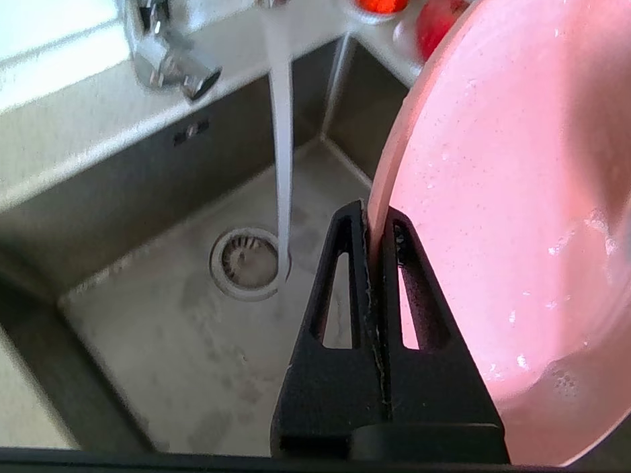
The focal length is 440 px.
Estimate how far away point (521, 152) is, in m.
0.19
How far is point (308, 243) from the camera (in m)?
0.67
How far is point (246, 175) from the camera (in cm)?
68.0
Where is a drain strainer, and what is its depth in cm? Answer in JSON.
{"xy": [242, 262], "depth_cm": 64.4}
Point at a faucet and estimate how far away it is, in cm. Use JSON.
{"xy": [171, 64], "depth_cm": 40.6}
